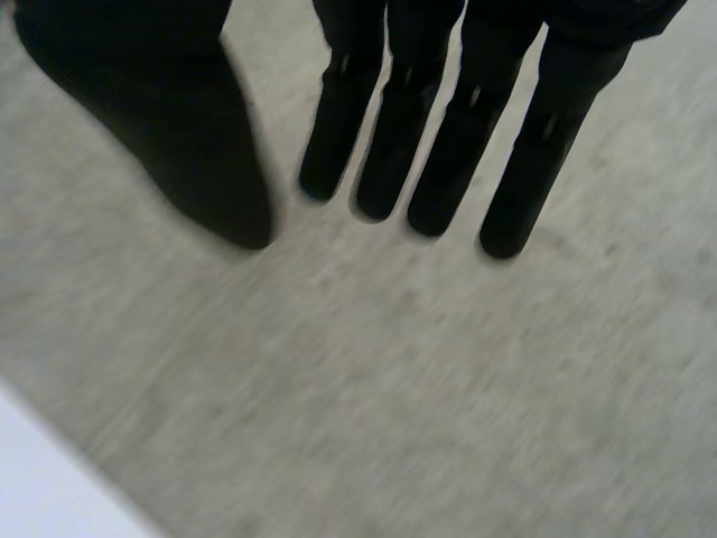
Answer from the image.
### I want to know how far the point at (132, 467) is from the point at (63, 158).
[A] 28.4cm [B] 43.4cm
B

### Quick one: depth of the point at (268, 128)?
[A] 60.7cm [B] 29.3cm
A

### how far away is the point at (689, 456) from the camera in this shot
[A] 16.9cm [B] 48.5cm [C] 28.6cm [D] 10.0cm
B

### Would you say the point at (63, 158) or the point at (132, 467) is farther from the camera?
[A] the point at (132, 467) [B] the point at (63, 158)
B

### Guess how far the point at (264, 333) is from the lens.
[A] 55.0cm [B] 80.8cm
A

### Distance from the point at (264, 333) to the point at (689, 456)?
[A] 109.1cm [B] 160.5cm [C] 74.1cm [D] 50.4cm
D

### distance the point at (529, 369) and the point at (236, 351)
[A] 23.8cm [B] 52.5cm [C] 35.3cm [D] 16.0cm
C

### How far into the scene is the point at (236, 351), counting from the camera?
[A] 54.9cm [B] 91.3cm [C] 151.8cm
A

